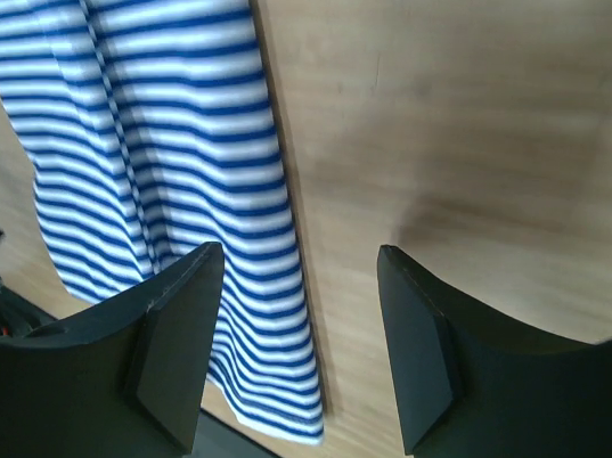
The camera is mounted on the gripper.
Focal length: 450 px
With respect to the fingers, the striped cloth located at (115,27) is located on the left.
